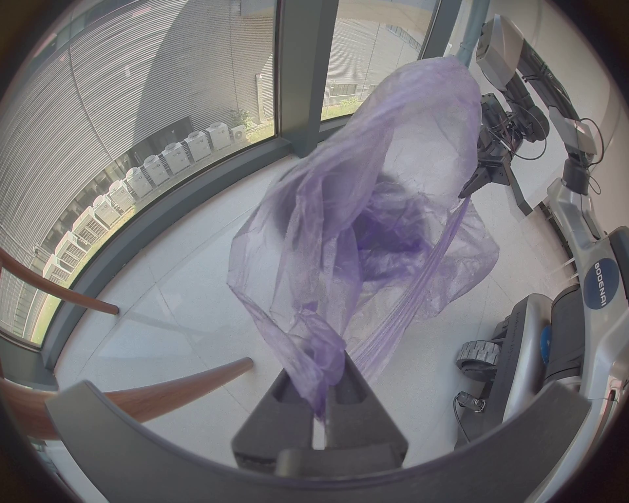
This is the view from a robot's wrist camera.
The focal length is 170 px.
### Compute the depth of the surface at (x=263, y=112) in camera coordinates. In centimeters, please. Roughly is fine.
49

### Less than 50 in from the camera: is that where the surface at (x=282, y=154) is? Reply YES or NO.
YES

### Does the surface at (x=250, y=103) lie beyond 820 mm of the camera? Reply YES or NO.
NO

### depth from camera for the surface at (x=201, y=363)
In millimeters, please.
280

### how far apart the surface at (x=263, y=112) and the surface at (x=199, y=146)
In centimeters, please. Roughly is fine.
26

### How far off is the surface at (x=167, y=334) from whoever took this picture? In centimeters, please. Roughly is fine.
29

